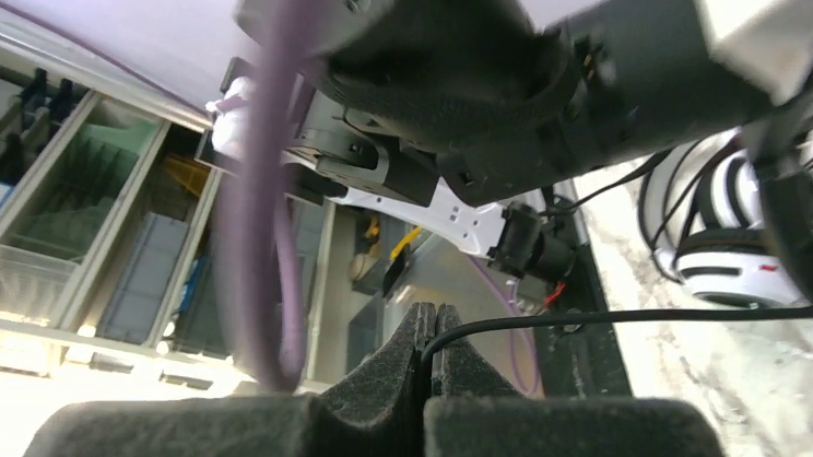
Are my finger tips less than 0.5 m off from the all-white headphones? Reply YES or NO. YES
